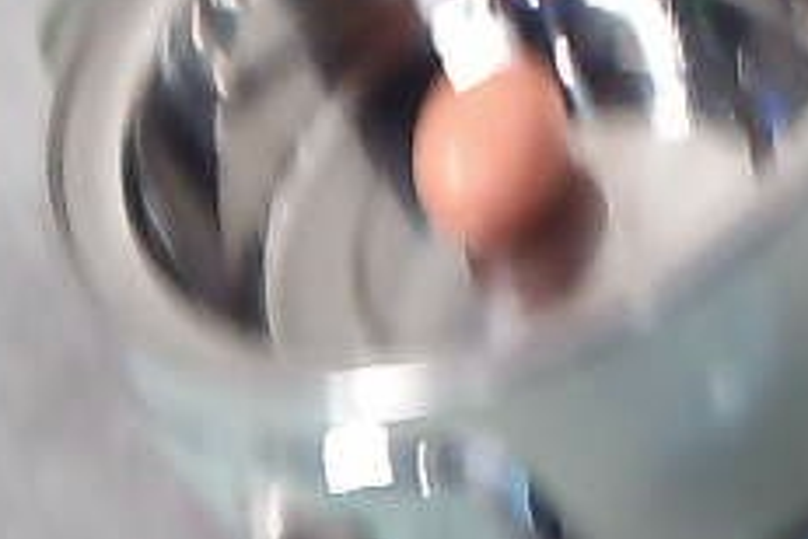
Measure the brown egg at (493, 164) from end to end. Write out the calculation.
True span ≈ 4.6 cm
Edges: (476, 85), (511, 242)
Apparent span = sqrt((511 - 476)^2 + (242 - 85)^2) = 161 px
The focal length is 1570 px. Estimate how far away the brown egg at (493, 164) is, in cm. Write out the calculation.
Depth = focal length * true span / apparent span = 1570 * 4.6 / 161 = 44.9 cm
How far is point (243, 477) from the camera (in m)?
0.377
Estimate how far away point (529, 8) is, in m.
0.490
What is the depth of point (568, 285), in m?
0.475
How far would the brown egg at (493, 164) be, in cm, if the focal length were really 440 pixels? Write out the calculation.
Depth = focal length * true span / apparent span = 440 * 4.6 / 161 = 12.6 cm
